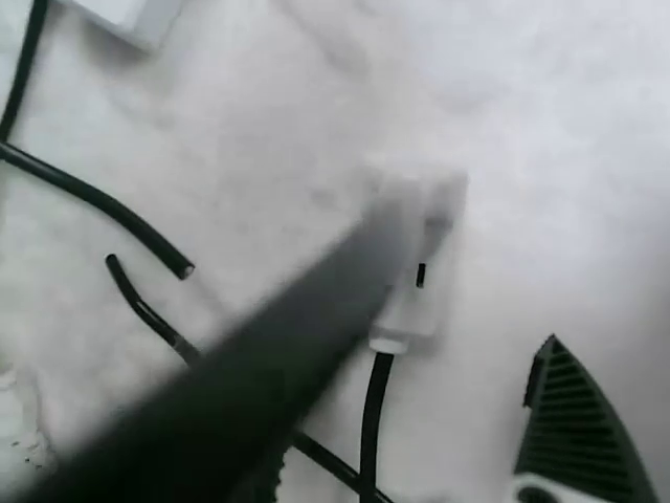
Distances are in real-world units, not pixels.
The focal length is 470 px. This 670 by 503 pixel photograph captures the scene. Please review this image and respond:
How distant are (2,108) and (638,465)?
0.661ft

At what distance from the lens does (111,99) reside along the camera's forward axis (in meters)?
0.148

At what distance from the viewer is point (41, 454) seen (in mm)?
167

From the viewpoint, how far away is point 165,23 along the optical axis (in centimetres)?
13.8

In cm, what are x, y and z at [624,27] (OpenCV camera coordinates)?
(7.9, -6.2, 13.0)

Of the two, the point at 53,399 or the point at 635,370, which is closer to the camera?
the point at 635,370

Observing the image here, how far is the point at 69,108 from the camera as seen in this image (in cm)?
14.9

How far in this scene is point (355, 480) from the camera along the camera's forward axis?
0.155m

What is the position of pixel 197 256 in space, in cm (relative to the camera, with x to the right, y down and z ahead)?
(-4.5, 0.1, 15.3)

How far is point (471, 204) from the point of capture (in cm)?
14.1

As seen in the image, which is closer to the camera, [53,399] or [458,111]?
[458,111]

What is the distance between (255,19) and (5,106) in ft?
0.281

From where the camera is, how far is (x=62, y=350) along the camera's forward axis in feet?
0.534

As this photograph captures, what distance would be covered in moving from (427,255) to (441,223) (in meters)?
0.011

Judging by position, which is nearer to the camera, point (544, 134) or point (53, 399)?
point (544, 134)

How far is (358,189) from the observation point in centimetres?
14.4

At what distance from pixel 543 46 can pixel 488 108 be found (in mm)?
22

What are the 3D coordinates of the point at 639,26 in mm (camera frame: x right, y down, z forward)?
(83, -62, 129)

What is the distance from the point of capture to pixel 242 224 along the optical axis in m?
0.149

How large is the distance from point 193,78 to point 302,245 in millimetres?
61

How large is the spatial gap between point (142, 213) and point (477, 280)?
10.8 cm
